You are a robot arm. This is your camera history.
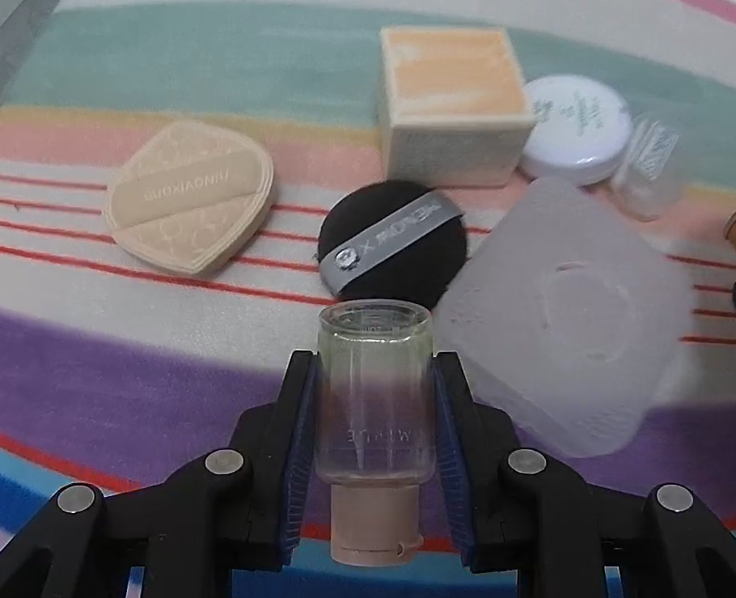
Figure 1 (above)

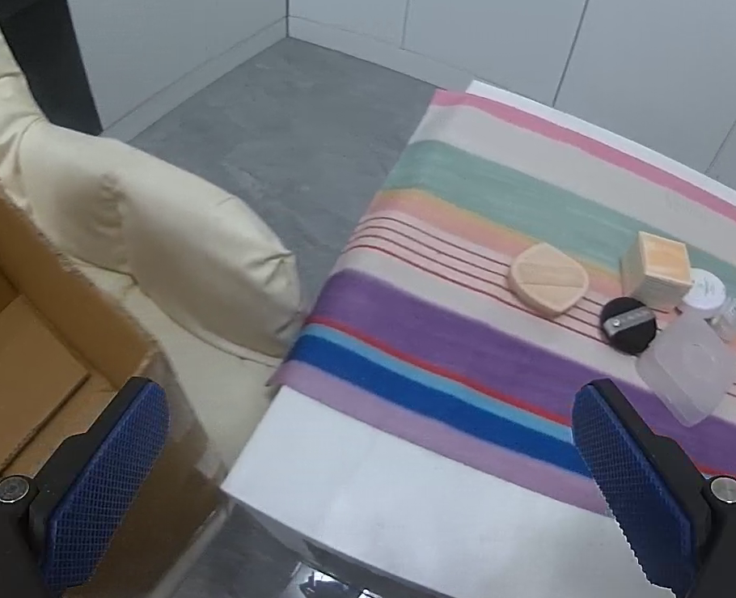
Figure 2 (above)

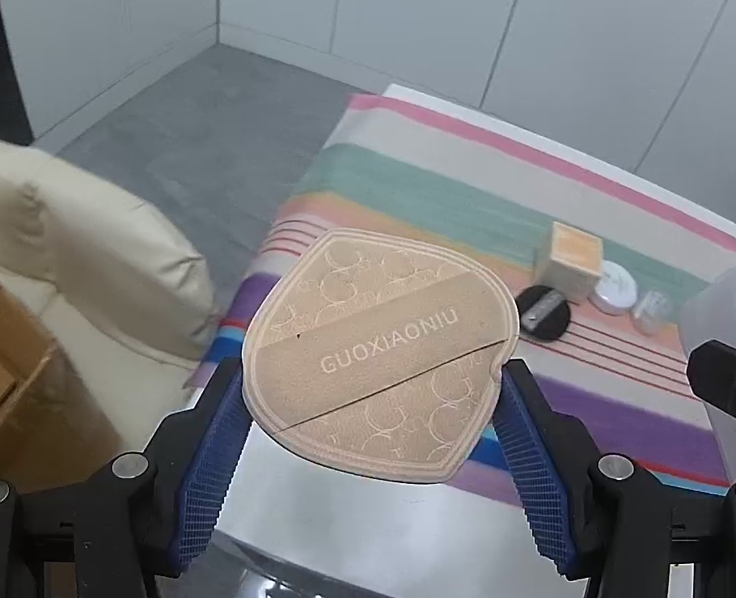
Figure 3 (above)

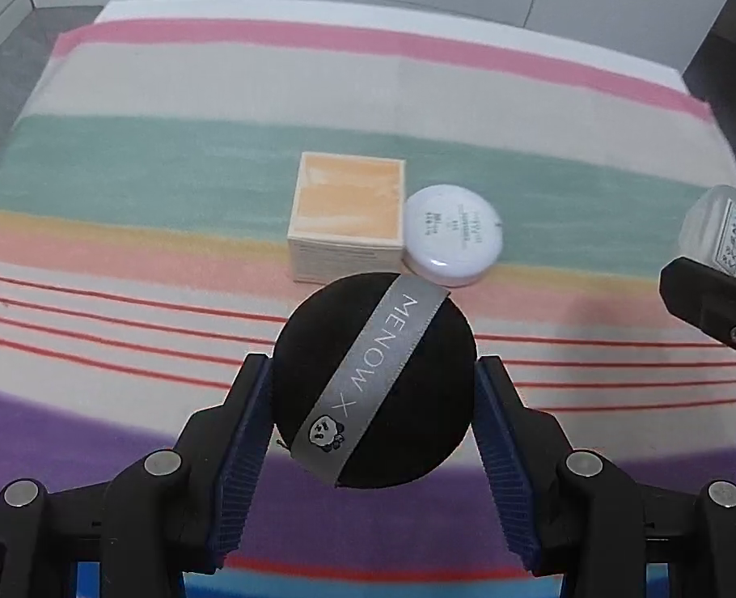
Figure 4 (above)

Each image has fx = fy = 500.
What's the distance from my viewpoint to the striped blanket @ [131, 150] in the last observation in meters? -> 0.277
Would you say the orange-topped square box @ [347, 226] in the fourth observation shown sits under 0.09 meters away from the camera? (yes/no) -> No.
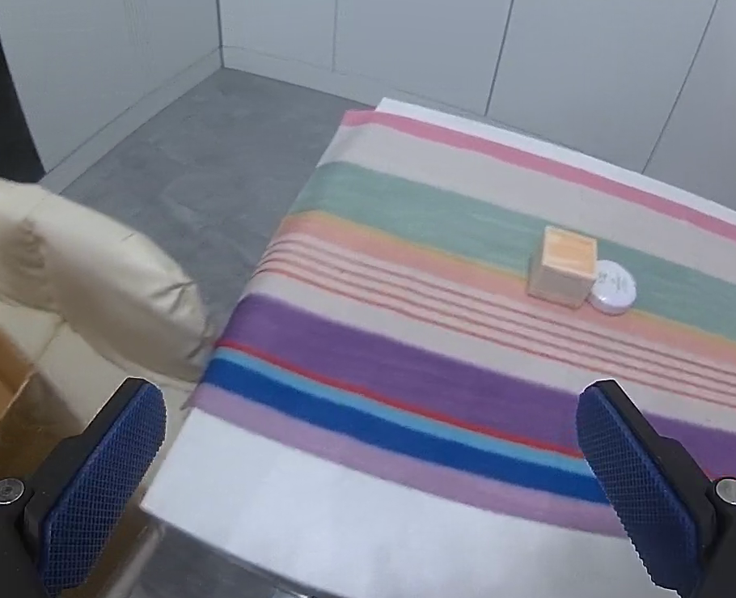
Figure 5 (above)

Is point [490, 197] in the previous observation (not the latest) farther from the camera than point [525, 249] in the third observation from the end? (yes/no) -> No.
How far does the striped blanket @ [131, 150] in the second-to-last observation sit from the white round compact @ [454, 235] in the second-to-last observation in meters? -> 0.204
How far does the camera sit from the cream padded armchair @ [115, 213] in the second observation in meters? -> 0.366
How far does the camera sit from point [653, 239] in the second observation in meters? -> 0.387
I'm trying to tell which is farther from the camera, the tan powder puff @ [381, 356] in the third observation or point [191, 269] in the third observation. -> point [191, 269] in the third observation
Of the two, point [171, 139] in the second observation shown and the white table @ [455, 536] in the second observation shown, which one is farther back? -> point [171, 139] in the second observation shown
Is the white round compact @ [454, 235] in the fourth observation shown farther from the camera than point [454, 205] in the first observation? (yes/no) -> Yes.
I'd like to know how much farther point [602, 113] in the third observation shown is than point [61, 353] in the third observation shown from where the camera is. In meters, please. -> 0.962
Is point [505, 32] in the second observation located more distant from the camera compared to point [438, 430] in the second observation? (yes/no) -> Yes.
